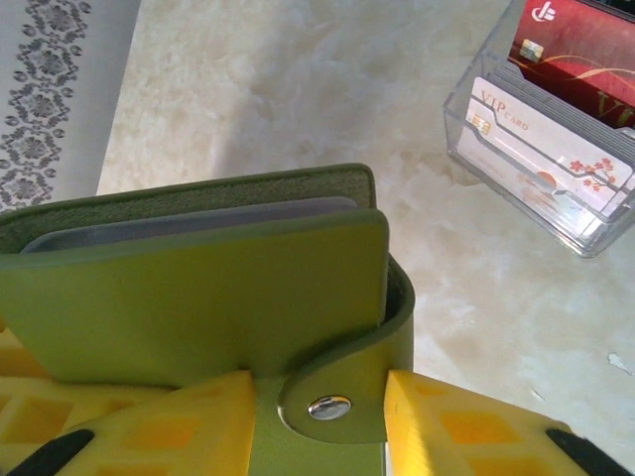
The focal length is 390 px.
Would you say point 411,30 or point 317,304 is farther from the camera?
point 411,30

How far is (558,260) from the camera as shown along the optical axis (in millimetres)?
216

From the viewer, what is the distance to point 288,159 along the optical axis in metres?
0.34

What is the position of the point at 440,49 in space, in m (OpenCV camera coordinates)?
(0.084, -0.133, 0.267)

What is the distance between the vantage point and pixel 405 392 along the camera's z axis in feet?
0.25

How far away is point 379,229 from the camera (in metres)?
0.07

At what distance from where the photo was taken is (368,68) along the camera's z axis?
30.1cm

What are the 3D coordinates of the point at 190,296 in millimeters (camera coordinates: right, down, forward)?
(-23, 10, 72)

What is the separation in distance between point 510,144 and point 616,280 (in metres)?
0.09

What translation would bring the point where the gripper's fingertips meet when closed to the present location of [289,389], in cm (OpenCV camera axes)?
(-0.7, -0.2, -0.5)

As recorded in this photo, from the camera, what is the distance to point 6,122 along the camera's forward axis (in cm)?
51.2

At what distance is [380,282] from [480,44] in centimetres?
24.2

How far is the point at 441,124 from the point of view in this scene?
10.37 inches

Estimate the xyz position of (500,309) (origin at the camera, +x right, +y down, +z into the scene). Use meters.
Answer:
(0.109, 0.041, 0.233)

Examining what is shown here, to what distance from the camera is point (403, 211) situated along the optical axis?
0.902ft

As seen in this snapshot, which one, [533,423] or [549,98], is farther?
[549,98]

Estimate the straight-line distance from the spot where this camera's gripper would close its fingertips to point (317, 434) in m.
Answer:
0.01

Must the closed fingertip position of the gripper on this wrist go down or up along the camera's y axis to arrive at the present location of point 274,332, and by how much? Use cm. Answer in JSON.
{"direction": "up", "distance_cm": 1.7}

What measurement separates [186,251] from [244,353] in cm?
3.0

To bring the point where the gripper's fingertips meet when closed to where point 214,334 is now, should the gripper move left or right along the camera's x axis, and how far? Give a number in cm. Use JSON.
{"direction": "left", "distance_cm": 2.2}

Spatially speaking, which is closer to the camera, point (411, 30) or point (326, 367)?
point (326, 367)

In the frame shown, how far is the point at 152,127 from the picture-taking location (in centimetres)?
48.6

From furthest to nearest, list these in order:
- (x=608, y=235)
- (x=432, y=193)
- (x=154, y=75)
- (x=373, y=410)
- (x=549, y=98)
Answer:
1. (x=154, y=75)
2. (x=432, y=193)
3. (x=608, y=235)
4. (x=549, y=98)
5. (x=373, y=410)

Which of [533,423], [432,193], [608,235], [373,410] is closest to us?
[533,423]

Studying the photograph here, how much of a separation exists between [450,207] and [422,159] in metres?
0.04

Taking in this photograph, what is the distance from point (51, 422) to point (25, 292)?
0.03 metres

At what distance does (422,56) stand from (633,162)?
162 millimetres
